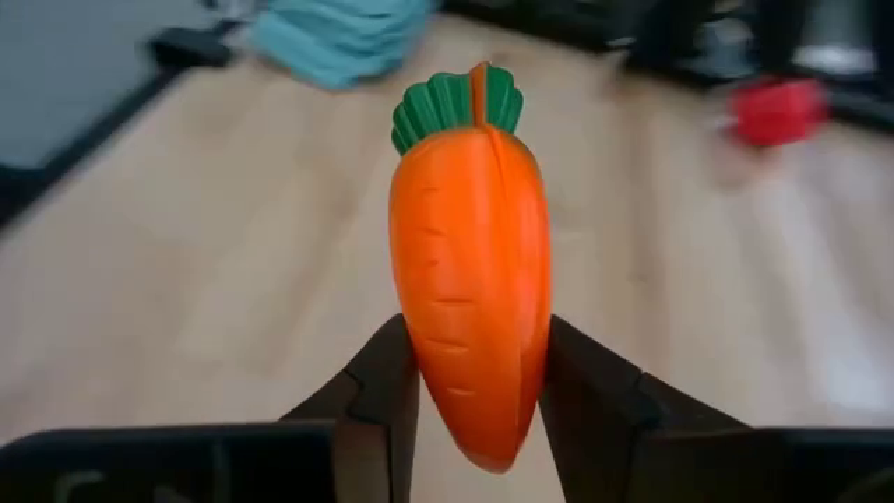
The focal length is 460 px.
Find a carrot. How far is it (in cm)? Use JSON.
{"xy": [470, 232], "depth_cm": 8.5}
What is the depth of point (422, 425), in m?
0.195
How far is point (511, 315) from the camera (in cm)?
8.2
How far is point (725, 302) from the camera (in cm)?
26.6
